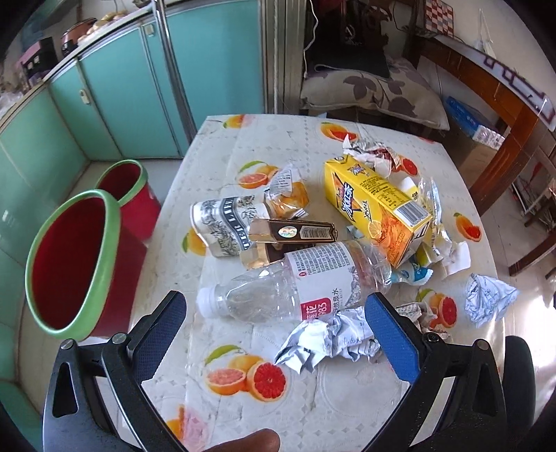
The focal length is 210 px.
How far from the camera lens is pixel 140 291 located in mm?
209

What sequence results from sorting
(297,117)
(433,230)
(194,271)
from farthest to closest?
1. (297,117)
2. (194,271)
3. (433,230)

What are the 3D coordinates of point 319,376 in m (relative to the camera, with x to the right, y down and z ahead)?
(0.044, 0.143, 0.168)

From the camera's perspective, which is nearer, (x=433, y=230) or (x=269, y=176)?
(x=433, y=230)

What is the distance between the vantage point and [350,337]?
13.7 cm

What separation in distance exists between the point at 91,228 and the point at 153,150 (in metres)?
0.75

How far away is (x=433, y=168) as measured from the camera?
315 mm

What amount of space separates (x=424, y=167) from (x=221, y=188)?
35.9 centimetres

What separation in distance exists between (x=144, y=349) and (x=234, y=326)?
141mm

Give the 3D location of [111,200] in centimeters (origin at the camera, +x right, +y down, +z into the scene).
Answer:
(-23.0, -4.0, 23.6)

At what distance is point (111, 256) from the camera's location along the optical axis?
0.19m

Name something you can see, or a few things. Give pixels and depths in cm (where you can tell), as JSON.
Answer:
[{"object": "clear plastic bottle", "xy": [295, 282]}, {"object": "grey printed carton", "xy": [222, 223], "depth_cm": 21.7}, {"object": "fruit-print cloth", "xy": [278, 393], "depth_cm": 15.9}, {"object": "yellow drink carton", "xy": [375, 205], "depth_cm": 18.4}, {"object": "crumpled white paper", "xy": [327, 341], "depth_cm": 13.9}, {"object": "brown box", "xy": [295, 231], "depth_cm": 18.5}]

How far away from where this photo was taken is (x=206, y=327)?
0.19 meters

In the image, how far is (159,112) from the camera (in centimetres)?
69.9

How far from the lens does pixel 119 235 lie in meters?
0.21

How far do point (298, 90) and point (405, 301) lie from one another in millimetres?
423

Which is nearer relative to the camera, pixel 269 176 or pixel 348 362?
pixel 348 362

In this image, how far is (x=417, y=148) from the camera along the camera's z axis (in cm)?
34.2
